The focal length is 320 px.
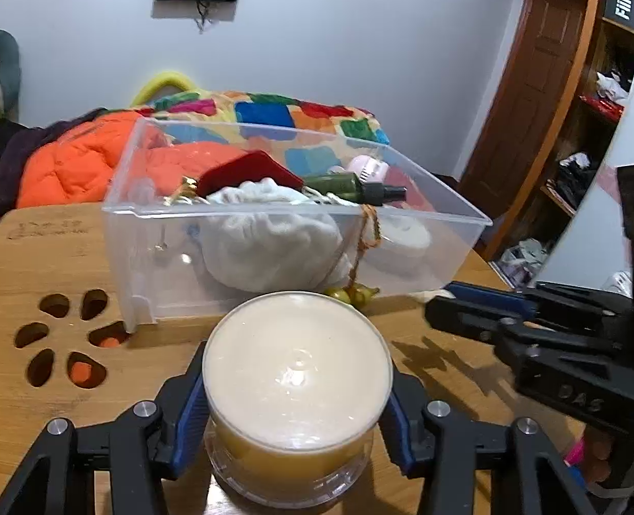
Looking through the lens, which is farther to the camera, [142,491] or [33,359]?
[33,359]

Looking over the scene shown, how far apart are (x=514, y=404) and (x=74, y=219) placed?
14.84 inches

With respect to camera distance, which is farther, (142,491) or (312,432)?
(312,432)

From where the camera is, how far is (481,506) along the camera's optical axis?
0.115 meters

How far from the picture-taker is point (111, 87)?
3.849ft

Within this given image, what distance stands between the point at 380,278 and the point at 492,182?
2.259 metres

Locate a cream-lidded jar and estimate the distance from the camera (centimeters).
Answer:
(293,449), 6.5 centimeters

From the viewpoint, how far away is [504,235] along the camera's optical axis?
134.3 cm

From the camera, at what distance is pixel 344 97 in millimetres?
1699

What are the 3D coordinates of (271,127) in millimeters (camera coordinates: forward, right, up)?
(265, -40, 117)

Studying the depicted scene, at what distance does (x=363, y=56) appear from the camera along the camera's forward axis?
154.1 cm

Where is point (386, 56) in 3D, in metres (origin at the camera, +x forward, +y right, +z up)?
(1.576, 0.437, 1.203)

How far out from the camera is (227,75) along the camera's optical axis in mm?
1394

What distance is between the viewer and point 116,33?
3.255 feet

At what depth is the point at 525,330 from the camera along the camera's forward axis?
0.115 m

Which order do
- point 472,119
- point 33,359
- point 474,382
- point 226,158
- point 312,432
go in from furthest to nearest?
point 472,119 > point 226,158 > point 474,382 > point 33,359 > point 312,432

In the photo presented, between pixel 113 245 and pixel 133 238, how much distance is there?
10mm

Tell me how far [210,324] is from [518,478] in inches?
6.46
